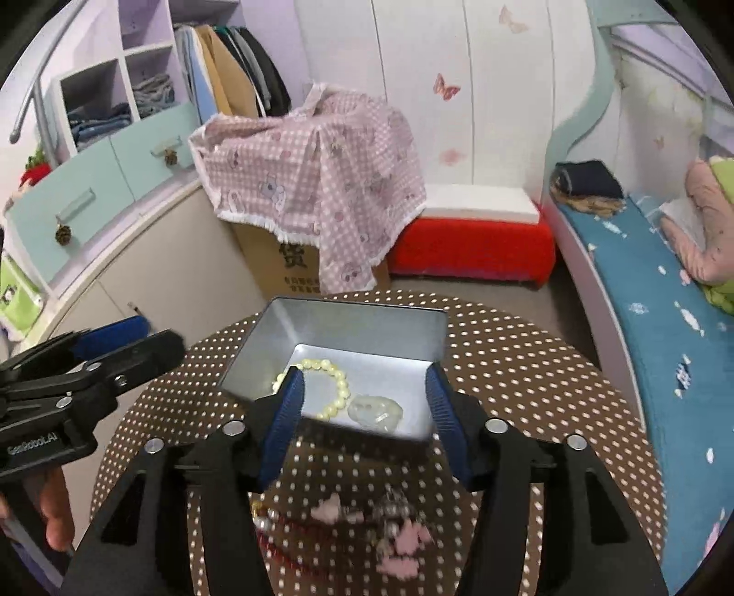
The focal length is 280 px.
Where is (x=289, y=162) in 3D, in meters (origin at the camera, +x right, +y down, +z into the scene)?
(-0.183, -0.363, 0.635)

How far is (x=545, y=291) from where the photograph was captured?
1.19 meters

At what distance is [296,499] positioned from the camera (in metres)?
0.17

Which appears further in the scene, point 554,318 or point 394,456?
point 554,318

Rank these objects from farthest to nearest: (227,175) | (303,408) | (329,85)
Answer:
(329,85) > (227,175) > (303,408)

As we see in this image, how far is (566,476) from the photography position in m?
0.05

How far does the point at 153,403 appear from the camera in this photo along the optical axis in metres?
0.25

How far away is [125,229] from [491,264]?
1.41 m

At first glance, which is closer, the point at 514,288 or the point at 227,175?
the point at 227,175

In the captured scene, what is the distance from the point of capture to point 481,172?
3.985ft

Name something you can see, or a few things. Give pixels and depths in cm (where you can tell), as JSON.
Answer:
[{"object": "red bead string", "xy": [284, 546]}, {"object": "tin", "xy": [321, 329], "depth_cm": 24.4}, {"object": "clear pendant", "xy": [375, 410]}, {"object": "pale bead bracelet", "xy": [337, 373]}]

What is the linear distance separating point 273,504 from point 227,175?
85.3cm

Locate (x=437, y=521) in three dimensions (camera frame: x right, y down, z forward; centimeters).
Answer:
(5.1, 14.4, 14.5)

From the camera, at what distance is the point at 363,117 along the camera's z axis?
30.48 inches

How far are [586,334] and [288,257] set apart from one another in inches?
50.06

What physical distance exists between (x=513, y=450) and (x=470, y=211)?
1175 millimetres

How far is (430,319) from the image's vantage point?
0.649ft

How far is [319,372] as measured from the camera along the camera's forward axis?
24.6 cm
